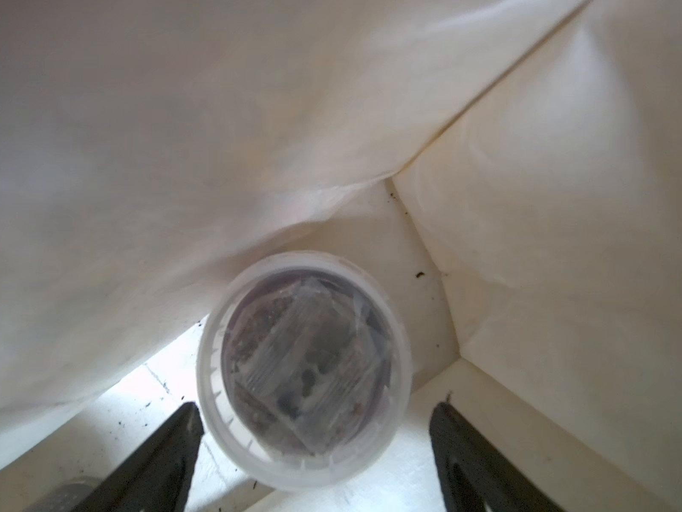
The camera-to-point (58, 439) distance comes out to 5.7 in.
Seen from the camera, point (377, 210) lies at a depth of 6.8 in.
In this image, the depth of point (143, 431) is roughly 5.7 in.
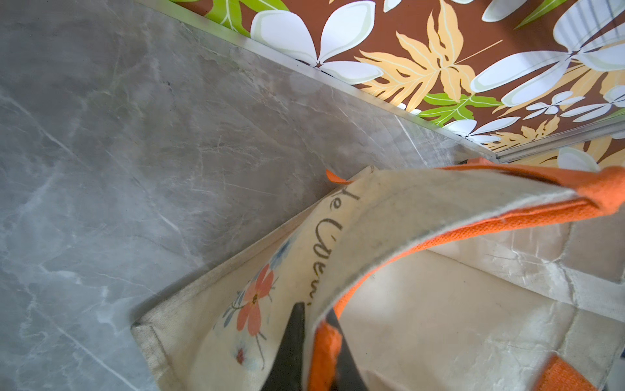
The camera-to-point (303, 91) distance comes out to 12.7 in.
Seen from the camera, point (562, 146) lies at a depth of 24.6 in.
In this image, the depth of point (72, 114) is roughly 7.3 in.
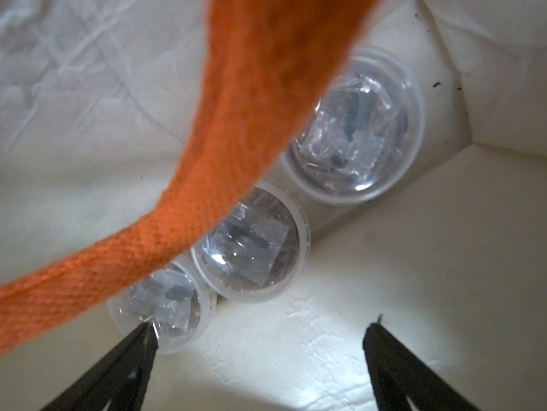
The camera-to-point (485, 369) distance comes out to 5.6 in.
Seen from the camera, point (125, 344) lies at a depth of 3.0 in.
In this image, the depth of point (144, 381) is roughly 3.4 in.
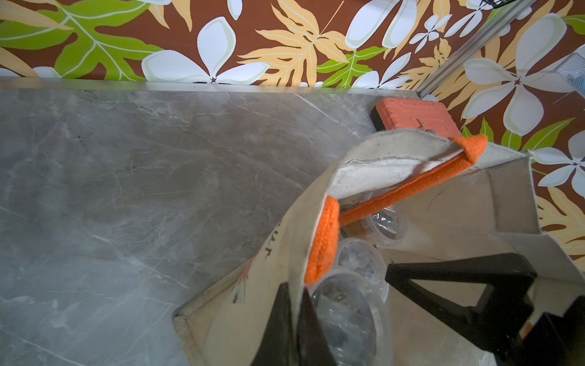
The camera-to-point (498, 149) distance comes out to 6.5 in.
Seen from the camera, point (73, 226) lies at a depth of 9.4 in.
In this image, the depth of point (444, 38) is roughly 22.2 in.
